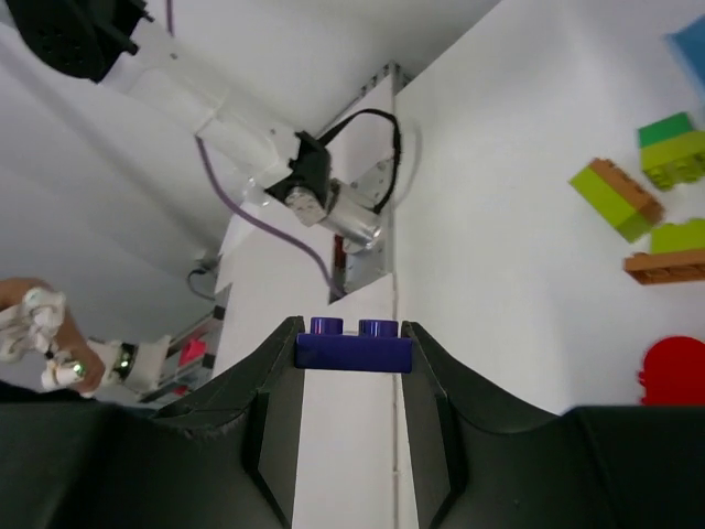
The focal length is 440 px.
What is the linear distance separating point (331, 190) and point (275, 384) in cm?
49.0

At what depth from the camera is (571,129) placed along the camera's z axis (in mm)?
413

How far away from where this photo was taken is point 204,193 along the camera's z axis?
45.59 inches

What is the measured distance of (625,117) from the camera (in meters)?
0.37

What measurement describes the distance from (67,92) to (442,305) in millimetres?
917

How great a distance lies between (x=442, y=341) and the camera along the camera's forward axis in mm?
442

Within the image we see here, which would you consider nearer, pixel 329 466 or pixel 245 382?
pixel 245 382

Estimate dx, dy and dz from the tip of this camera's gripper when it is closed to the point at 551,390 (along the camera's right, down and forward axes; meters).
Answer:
(0.152, 0.073, 0.187)

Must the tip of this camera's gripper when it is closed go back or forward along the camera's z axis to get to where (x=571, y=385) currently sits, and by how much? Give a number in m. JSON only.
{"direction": "forward", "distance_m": 0.176}

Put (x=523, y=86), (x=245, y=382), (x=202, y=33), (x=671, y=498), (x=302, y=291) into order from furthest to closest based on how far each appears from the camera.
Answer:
(x=202, y=33) → (x=302, y=291) → (x=523, y=86) → (x=245, y=382) → (x=671, y=498)

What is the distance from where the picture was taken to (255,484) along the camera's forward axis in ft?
0.24

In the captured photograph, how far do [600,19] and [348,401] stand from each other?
490 mm

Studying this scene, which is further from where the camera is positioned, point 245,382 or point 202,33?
point 202,33

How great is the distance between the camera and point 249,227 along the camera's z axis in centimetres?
102.9

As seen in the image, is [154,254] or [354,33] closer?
[354,33]

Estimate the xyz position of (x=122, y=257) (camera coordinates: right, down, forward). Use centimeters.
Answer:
(-80.2, -4.2, 145.2)

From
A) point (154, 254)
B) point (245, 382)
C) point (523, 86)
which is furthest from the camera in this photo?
point (154, 254)

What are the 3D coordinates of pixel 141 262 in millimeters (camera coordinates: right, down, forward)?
(-751, -24, 1478)

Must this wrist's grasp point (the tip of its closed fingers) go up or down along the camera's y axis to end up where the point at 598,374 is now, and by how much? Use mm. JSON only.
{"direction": "down", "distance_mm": 55}

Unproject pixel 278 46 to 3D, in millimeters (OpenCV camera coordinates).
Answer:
(-147, -398, 768)

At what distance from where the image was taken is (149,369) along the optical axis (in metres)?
1.05

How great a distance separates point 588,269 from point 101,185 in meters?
1.21

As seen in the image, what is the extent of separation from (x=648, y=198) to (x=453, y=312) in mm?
201

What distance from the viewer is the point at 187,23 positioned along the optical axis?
0.74 metres

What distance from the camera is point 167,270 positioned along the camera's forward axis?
4.976ft

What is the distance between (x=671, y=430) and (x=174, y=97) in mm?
466

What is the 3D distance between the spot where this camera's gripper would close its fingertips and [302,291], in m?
0.56
